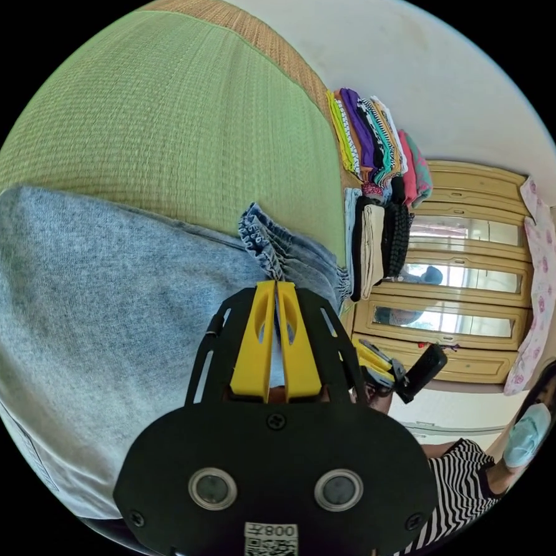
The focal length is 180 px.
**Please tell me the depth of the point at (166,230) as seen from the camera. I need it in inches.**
5

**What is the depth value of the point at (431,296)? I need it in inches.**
42

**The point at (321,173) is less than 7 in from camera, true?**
no

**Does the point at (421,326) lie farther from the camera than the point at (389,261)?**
yes

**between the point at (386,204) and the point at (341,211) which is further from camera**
point at (386,204)

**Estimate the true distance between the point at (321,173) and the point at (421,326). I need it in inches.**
56

